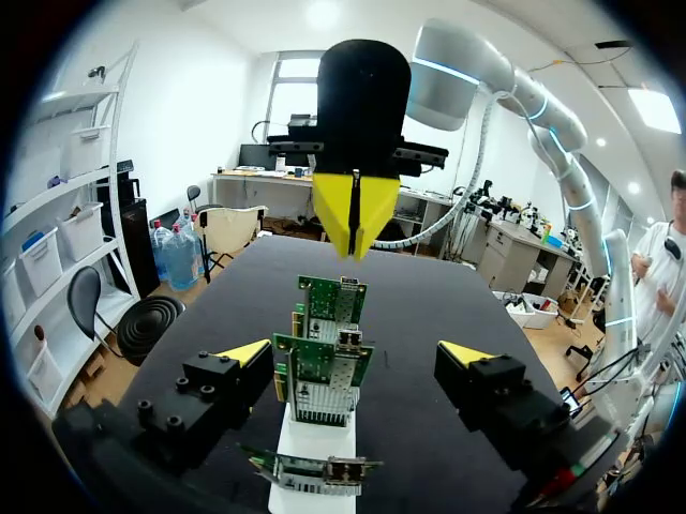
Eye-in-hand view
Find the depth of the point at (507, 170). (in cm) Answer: 245.2 cm.
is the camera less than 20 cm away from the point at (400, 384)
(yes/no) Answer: No.
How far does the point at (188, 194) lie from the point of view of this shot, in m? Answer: 1.695 m.
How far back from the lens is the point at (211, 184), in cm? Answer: 231.8 cm.
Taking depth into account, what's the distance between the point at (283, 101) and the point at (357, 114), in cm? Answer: 338.9 cm.
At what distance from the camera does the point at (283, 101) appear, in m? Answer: 2.516 m.
